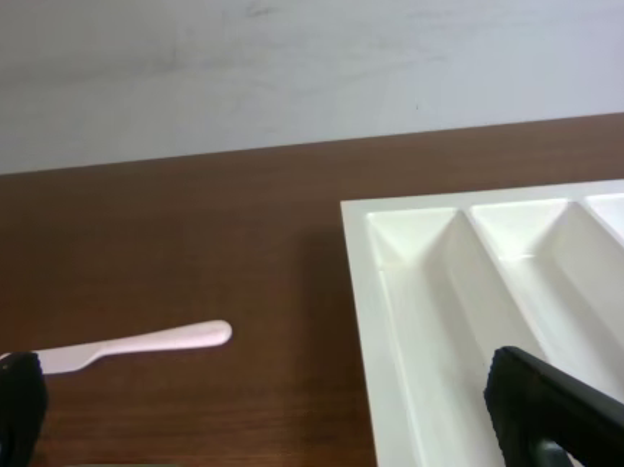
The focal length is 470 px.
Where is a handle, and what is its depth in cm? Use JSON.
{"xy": [202, 335], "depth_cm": 33.2}
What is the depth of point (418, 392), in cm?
27.5
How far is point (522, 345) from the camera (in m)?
0.252
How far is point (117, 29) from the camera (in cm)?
54.2
